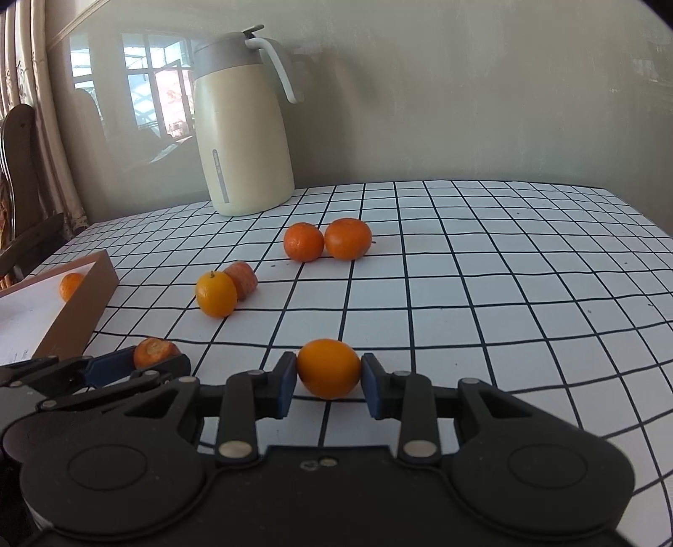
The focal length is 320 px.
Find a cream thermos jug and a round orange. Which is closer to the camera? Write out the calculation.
Cream thermos jug: at (239, 128), depth ≈ 37.4 cm
Round orange: at (347, 236), depth ≈ 27.5 cm
Comparison: 27.5 < 37.4
Answer: round orange
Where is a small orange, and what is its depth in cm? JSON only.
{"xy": [71, 282], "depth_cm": 27.9}
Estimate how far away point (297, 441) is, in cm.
14.8
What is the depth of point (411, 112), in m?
0.448
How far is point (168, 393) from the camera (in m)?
0.082
